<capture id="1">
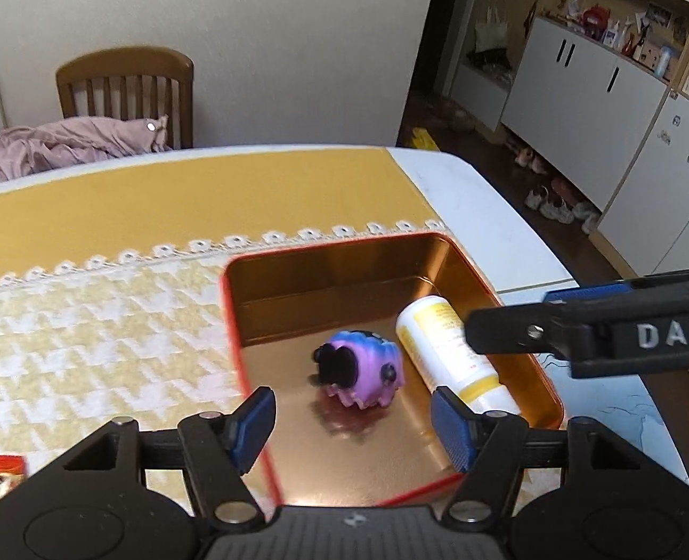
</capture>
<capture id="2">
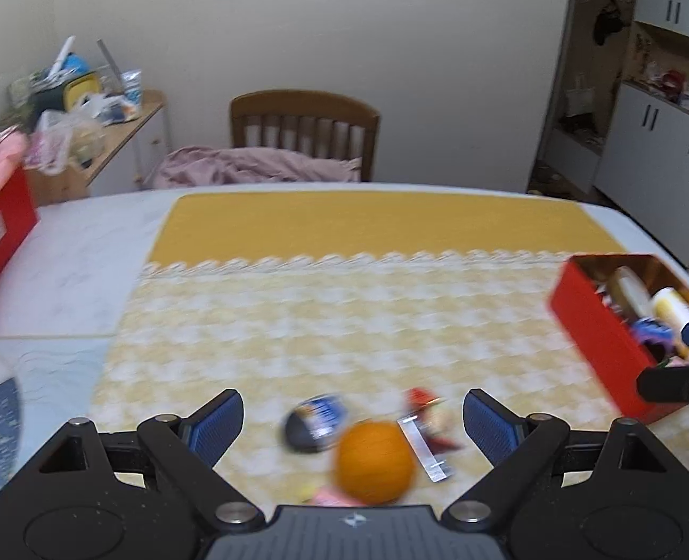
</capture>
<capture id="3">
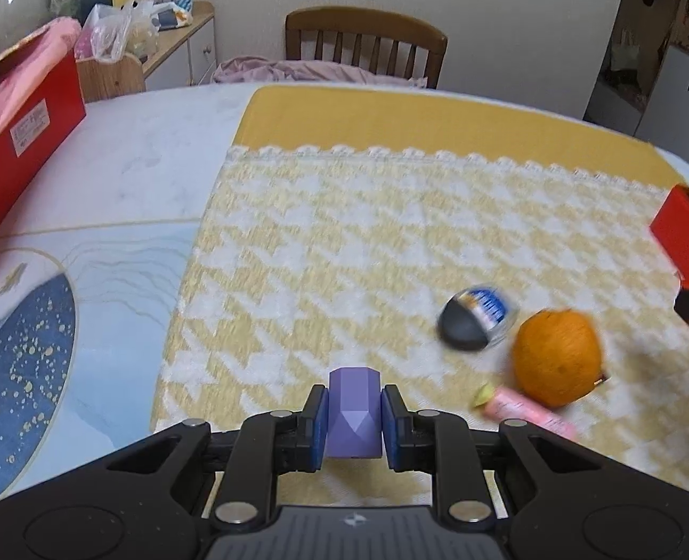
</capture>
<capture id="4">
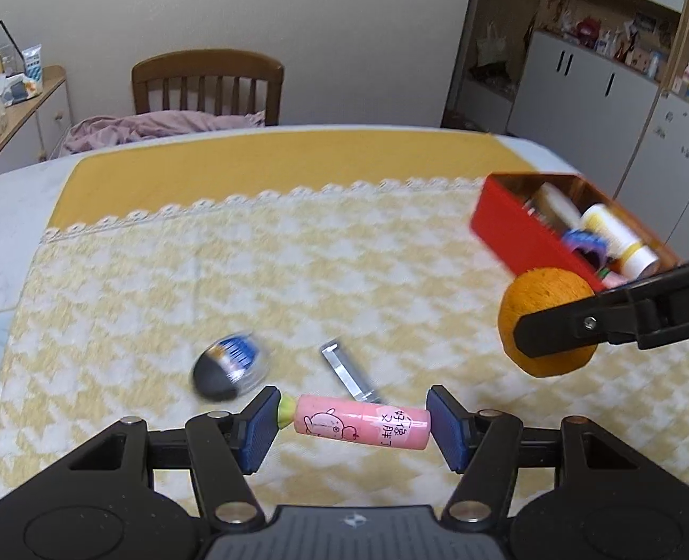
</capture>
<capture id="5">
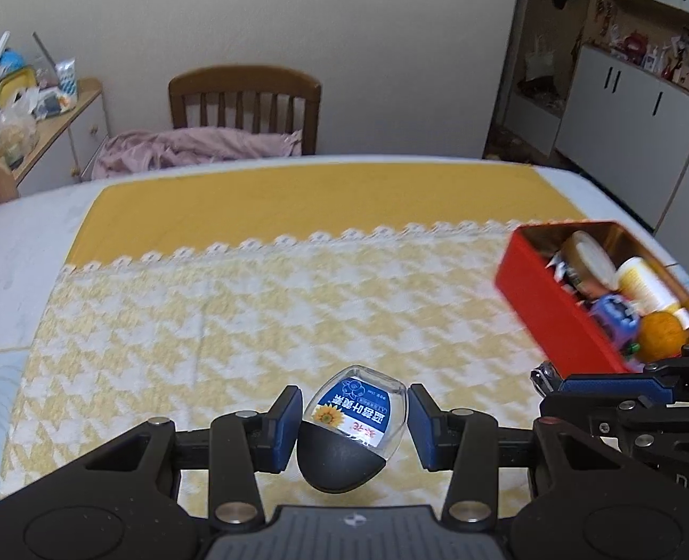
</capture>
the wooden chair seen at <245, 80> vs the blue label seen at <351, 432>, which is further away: wooden chair
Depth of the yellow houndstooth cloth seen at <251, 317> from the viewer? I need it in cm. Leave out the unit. 32.5
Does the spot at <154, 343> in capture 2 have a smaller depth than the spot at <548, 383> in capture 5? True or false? False.
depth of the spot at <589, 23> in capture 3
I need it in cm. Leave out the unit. 94.0
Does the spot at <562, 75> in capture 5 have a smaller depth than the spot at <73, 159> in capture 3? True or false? False.
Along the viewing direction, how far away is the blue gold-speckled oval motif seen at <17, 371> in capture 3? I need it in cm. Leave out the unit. 19.4
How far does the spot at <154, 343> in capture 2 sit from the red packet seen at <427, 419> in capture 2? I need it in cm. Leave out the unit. 24.4
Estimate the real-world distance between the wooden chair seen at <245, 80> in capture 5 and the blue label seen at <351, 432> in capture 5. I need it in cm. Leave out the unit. 104.8
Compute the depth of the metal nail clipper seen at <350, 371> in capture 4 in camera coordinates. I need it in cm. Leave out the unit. 25.7
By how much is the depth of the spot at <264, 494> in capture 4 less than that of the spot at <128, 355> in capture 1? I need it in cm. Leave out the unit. 7.7
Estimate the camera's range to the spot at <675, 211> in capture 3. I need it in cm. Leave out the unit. 30.3
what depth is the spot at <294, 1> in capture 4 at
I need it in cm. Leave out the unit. 95.3
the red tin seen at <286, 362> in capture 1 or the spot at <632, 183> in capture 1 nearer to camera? red tin seen at <286, 362> in capture 1
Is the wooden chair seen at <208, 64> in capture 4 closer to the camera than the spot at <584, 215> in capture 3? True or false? False.
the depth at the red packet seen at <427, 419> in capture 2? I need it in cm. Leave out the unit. 27.4
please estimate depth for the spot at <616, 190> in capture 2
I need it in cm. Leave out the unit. 213.9
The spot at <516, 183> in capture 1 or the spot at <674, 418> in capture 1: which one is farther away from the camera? spot at <516, 183> in capture 1
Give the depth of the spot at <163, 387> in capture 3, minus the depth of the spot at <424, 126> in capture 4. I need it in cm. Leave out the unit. -121.7
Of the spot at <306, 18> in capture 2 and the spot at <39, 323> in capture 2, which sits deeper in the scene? spot at <306, 18> in capture 2
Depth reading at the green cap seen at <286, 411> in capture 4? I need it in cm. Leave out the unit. 14.3
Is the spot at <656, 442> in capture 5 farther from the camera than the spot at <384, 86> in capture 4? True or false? False.
